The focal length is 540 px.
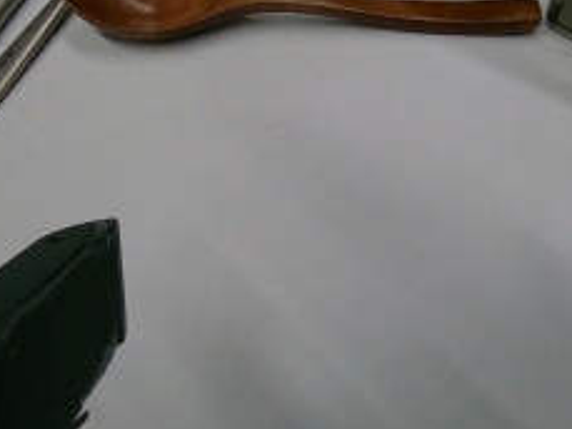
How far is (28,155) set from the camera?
18.7 cm

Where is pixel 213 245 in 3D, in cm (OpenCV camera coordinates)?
(-2.0, 0.9, 15.6)

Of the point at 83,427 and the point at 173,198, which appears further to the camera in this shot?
the point at 173,198

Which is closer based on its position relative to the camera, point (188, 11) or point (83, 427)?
point (83, 427)

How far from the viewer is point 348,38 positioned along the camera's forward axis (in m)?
0.202

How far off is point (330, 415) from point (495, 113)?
0.356 ft

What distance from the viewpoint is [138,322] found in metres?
0.145

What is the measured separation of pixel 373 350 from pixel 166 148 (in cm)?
9.5

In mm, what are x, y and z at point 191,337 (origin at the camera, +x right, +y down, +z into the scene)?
(-24, 32, 141)

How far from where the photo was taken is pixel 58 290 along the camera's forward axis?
0.217ft

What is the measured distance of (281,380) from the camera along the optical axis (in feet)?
0.432

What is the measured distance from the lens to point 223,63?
202 mm

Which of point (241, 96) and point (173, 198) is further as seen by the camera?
point (241, 96)

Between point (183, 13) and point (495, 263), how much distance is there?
144 mm

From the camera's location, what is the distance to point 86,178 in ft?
0.582

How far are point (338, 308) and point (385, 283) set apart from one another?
0.014m

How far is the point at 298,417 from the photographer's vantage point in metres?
0.126
